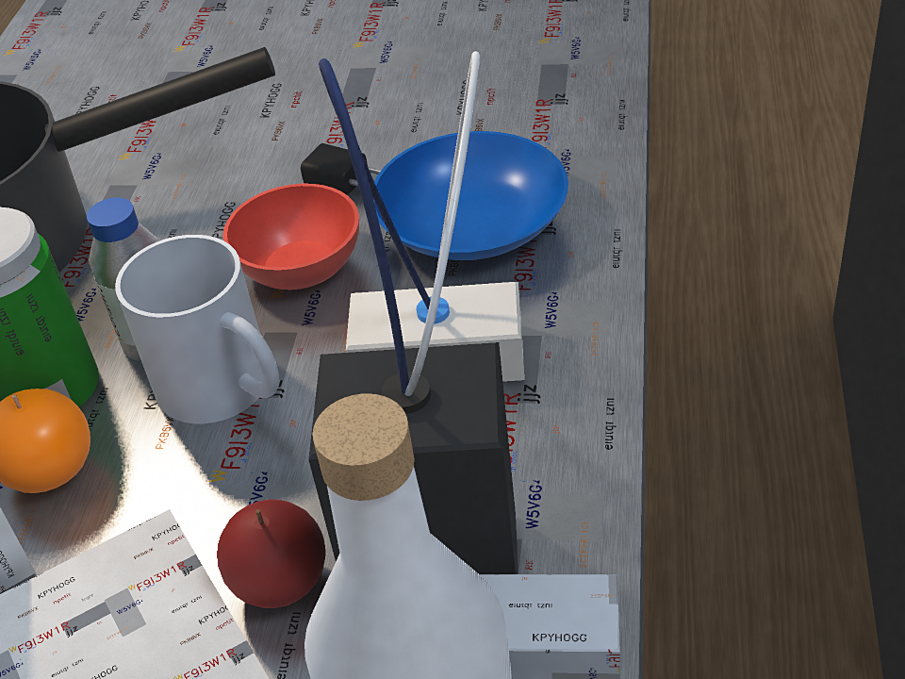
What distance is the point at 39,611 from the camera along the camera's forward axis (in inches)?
28.03

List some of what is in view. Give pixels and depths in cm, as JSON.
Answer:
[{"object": "box", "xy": [560, 624], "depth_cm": 60.5}, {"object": "mug", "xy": [201, 339], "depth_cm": 77.3}]

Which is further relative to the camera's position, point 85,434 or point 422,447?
point 85,434

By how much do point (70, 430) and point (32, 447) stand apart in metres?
0.025

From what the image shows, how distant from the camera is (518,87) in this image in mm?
1073

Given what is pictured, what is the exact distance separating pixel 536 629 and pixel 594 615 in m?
0.029

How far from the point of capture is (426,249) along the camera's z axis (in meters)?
0.876

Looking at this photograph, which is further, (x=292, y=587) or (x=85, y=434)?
(x=85, y=434)

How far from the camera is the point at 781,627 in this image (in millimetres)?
1641

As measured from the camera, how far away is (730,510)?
5.854 feet

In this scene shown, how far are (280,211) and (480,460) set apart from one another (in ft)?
1.311

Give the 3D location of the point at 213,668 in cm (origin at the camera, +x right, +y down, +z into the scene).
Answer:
(-12.8, 17.6, 67.4)

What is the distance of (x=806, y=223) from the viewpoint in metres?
2.219

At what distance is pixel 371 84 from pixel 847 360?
106.5 cm

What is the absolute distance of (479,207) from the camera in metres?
0.952

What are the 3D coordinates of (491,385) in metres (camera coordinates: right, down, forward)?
(0.019, 0.023, 0.620)

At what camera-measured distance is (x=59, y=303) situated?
2.601 ft

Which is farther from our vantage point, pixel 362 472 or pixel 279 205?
pixel 279 205
